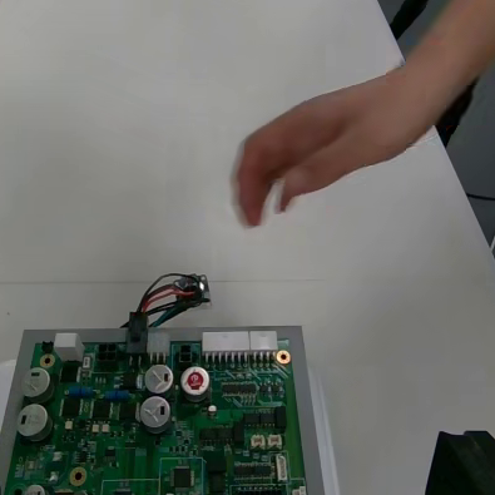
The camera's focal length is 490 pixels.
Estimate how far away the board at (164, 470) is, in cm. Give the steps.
Physical span ≈ 17.2 cm
Endpoints: (8, 475), (304, 467)
Span in pixels = √((304 − 8)² + (475 − 467)²) = 296 px
Depth = focal length × physical span / span in pixels = 490 × 17.2 / 296 = 28.5 cm
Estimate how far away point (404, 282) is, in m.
0.535
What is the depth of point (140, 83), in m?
0.761
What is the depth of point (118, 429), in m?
0.300
